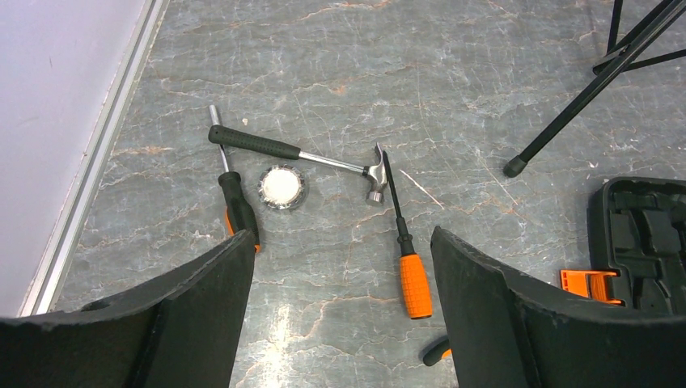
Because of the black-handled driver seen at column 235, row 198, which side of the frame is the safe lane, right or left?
right
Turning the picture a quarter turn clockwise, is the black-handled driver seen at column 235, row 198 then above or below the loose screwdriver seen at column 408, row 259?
above
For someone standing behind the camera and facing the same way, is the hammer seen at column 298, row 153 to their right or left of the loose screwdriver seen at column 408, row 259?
left
